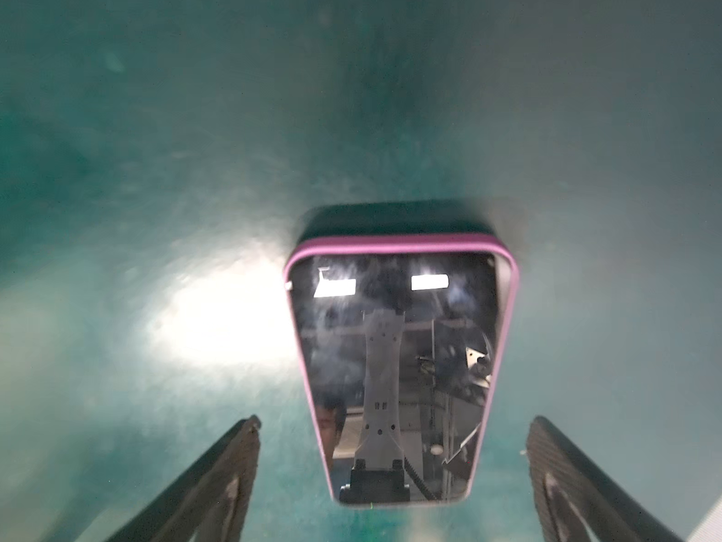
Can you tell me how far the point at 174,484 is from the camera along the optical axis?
0.240 ft

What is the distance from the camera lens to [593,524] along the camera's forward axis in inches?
2.42

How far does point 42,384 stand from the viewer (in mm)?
133

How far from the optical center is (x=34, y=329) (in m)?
0.119

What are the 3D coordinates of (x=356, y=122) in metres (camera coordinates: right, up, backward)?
(-0.001, 0.037, -0.080)

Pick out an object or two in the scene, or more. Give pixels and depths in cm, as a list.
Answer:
- green mat [128,185]: 9.2 cm
- pink-edged phone [394,366]: 11.4 cm

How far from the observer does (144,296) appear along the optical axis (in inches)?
4.38

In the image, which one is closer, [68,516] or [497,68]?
[497,68]

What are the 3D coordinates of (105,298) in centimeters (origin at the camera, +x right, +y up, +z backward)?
(-8.4, -0.8, -11.2)

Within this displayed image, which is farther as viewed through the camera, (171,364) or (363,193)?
(171,364)

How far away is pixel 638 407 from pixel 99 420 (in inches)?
9.44

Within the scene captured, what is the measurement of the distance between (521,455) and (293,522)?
13.5 centimetres

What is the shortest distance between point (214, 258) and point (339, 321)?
4.4 centimetres

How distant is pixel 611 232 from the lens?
0.303ft

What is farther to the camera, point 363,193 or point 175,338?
point 175,338

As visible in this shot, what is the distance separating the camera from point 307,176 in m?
0.088

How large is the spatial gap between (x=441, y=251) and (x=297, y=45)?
6.1 cm

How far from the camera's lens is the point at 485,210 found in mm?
91
